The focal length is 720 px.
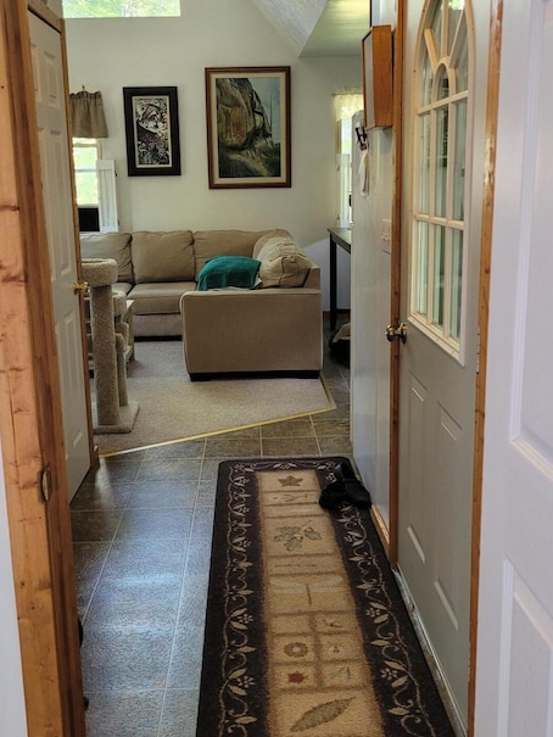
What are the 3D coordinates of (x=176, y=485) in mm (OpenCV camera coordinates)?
(-472, 545, 3383)

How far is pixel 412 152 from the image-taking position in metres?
2.13

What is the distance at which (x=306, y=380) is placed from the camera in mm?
5077

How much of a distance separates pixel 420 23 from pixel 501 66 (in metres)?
1.09

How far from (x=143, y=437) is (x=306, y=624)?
1914 mm

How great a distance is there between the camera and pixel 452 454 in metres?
1.84

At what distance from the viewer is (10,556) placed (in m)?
1.17

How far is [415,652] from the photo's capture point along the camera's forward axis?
2181 mm

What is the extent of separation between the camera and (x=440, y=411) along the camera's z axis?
1.93 metres

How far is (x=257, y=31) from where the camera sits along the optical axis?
676 cm

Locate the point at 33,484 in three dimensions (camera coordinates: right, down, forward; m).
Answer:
(-0.39, 0.18, 1.14)

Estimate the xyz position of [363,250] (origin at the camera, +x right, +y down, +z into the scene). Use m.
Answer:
(0.37, -0.50, 3.03)

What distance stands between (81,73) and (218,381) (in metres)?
3.72

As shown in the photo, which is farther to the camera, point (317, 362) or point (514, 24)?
point (317, 362)

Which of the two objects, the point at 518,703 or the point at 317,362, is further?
the point at 317,362

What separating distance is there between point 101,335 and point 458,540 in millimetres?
2635

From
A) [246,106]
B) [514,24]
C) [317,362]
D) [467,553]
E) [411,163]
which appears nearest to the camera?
[514,24]

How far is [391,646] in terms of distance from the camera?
221cm

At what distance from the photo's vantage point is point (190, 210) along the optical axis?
7115 mm

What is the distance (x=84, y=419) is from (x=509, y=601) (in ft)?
8.91

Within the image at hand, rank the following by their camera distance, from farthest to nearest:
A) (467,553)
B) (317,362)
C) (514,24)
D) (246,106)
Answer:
(246,106) > (317,362) > (467,553) > (514,24)

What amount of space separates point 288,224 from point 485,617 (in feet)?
20.6
